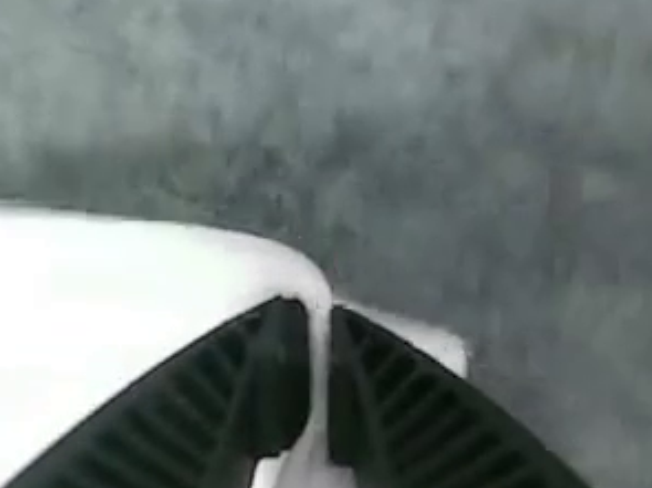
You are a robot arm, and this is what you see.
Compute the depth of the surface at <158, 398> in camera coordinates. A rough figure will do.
11 centimeters.

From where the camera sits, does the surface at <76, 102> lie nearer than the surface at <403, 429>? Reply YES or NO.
NO.

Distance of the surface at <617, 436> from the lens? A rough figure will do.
18 centimeters.

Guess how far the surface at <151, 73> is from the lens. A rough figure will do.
17 centimeters.

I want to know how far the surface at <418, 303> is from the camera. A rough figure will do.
18 centimeters.

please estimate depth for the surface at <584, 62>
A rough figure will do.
17 centimeters.

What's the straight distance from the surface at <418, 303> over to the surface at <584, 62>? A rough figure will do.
5 centimeters.

